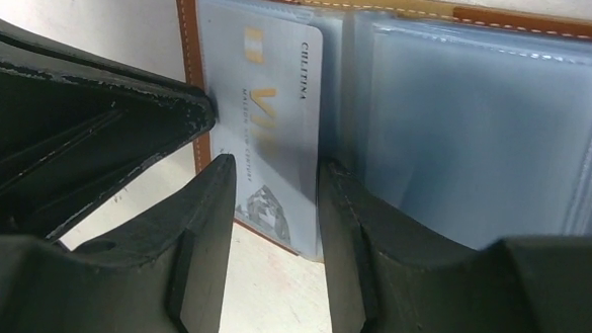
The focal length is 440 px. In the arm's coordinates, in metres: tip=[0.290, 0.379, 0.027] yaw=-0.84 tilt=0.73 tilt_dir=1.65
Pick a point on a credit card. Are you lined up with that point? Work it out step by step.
Credit card: at (278, 112)
Spot straight below the gripper: (284, 157)
Gap right in the picture ≈ -0.003 m
Gap up in the picture ≈ 0.016 m
Picture right, in the arm's axes = (cos(yaw), sin(yaw)) = (cos(-0.84), sin(-0.84)) = (0.667, -0.745)
Picture up, in the arm's axes = (-sin(yaw), cos(yaw)) = (0.745, 0.667)
Move = gap right * picture right + gap up * picture up = -0.003 * (0.667, -0.745) + 0.016 * (0.745, 0.667) = (0.010, 0.013) m
Goal = tip + move = (0.290, 0.379) + (0.010, 0.013) = (0.300, 0.392) m
Distance to move = sqrt(0.010^2 + 0.013^2) = 0.016 m
Lined up (within 0.02 m)? 0.016 < 0.02, so yes
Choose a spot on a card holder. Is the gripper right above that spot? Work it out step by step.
Card holder: at (188, 31)
Spot straight below the gripper: (284, 157)
Gap right in the picture ≈ -0.049 m
Gap up in the picture ≈ 0.035 m
Picture right, in the arm's axes = (cos(yaw), sin(yaw)) = (cos(-0.84), sin(-0.84)) = (0.667, -0.745)
Picture up, in the arm's axes = (-sin(yaw), cos(yaw)) = (0.745, 0.667)
Move = gap right * picture right + gap up * picture up = -0.049 * (0.667, -0.745) + 0.035 * (0.745, 0.667) = (-0.007, 0.060) m
Goal = tip + move = (0.290, 0.379) + (-0.007, 0.060) = (0.283, 0.439) m
Distance to move = sqrt((-0.007)^2 + 0.060^2) = 0.060 m
Lined up (within 0.02 m)? 0.060 >= 0.02, so no
